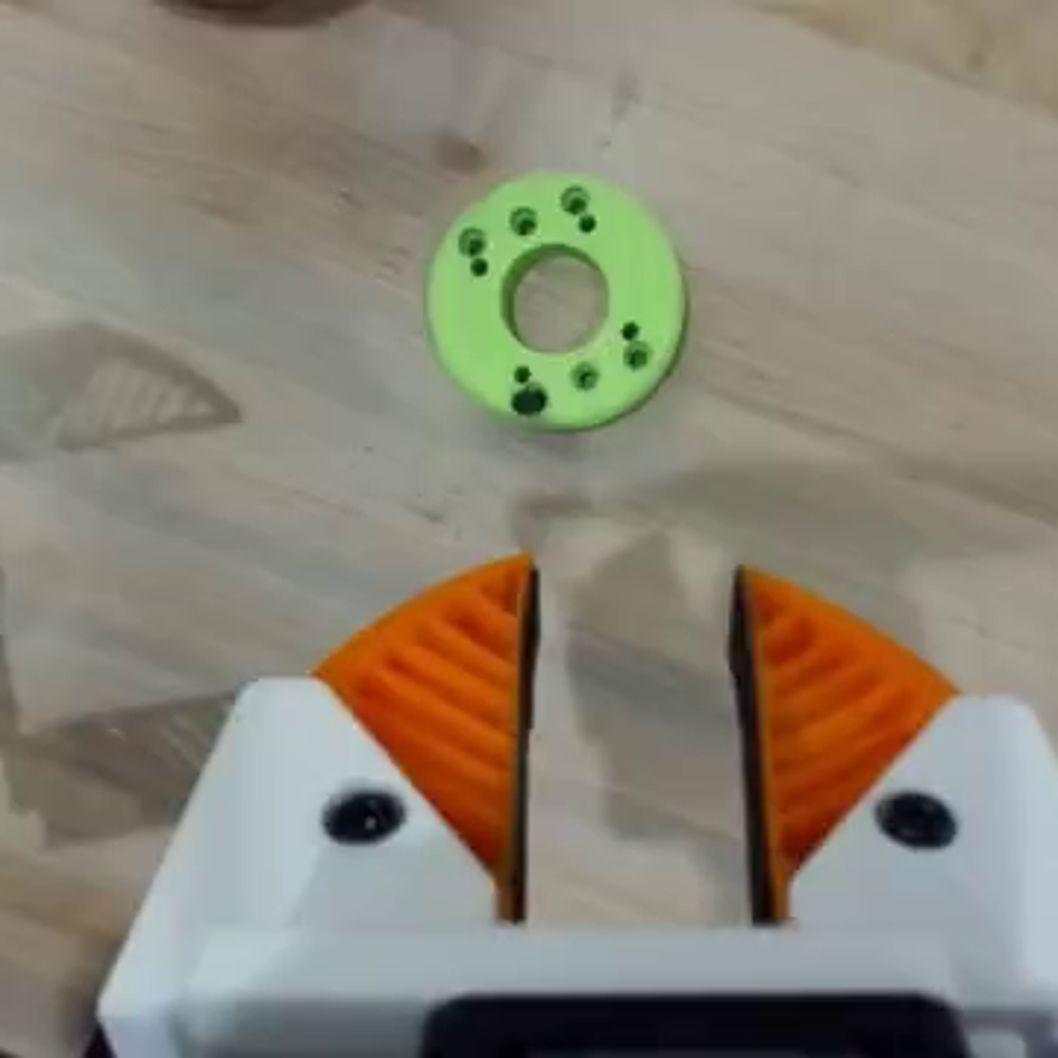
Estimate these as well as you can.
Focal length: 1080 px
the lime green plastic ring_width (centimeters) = 9.0
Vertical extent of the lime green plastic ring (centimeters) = 2.4
